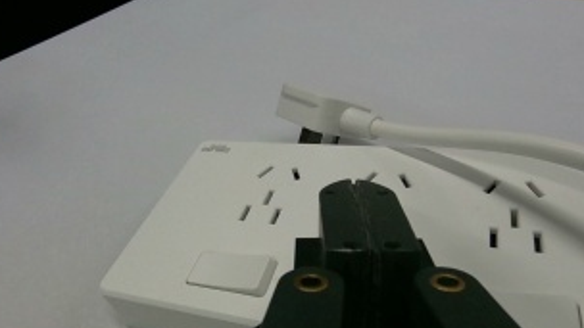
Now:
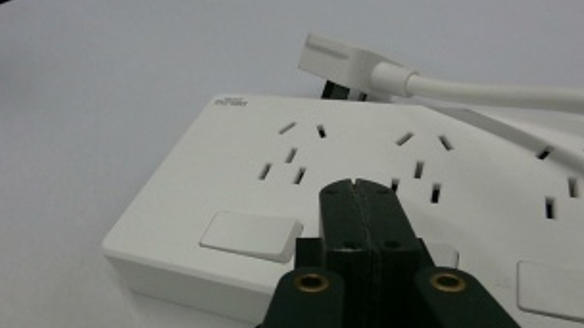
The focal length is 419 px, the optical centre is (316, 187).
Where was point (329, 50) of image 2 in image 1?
[302, 99]
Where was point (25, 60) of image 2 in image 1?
[30, 111]
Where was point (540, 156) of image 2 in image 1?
[487, 190]
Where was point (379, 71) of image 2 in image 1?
[347, 116]
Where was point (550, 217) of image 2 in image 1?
[493, 246]
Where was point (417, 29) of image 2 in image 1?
[390, 69]
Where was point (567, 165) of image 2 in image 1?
[510, 198]
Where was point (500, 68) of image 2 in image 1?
[464, 103]
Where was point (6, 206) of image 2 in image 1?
[14, 251]
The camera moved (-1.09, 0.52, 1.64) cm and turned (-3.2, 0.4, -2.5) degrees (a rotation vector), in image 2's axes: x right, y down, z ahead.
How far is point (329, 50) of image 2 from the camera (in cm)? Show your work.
In image 1: (302, 99)
Lens distortion: small
Corrected for the turn = (302, 99) rotated by (3.2, -0.4, 2.5) degrees = (303, 74)
Parallax in x = 303 − 329 = -26 px
Pixels from centre = 303 − 316 = -13 px
Depth = (focal length × move right − pixels from centre × move ahead) / parallax = (419 × (-1.09) − (-13) × 1.64) / (-26) = (-456.71 − (-21.32)) / (-26) = -435.39 / (-26) = 16.7 cm
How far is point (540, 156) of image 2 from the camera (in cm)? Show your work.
In image 1: (487, 190)
Lens distortion: small
Corrected for the turn = (487, 190) rotated by (3.2, -0.4, 2.5) degrees = (484, 174)
Parallax in x = 484 − 540 = -56 px
Pixels from centre = 484 − 316 = 168 px
Depth = (focal length × move right − pixels from centre × move ahead) / parallax = (419 × (-1.09) − 168 × 1.64) / (-56) = (-456.71 − 275.52) / (-56) = -732.23 / (-56) = 13.1 cm
